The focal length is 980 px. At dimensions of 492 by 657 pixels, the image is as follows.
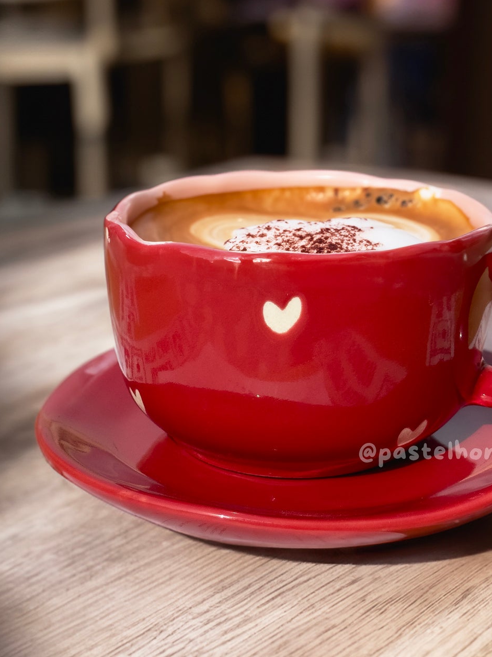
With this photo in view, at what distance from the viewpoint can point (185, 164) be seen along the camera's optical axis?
331 cm

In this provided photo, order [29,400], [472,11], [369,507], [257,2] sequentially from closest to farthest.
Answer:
[369,507], [29,400], [472,11], [257,2]

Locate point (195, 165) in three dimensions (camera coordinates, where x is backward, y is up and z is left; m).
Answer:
(-3.41, 0.57, 0.18)

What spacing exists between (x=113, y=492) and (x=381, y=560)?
10 centimetres

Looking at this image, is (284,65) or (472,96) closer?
(472,96)

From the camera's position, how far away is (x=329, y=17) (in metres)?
2.80

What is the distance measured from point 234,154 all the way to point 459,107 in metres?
1.17

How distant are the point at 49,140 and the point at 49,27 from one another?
554mm

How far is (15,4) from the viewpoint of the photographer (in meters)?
3.00

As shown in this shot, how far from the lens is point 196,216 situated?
18.2 inches

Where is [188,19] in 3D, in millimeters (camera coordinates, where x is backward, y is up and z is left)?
(-3111, 990, 185)

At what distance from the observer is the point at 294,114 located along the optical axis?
3.17 meters

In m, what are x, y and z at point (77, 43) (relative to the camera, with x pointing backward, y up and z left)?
(-2.44, 0.71, 0.42)

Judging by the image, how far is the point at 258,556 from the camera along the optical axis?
1.17ft

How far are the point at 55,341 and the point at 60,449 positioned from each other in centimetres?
21

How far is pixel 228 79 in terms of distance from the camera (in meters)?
3.40

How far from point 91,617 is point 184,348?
0.32 ft

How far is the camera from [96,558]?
0.36 metres

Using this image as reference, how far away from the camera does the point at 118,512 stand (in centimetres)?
39

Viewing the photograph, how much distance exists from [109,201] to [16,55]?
1506 millimetres

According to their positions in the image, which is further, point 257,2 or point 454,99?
point 257,2

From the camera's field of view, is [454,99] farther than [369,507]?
Yes

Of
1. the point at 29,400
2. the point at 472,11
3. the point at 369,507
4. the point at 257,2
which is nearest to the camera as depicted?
the point at 369,507
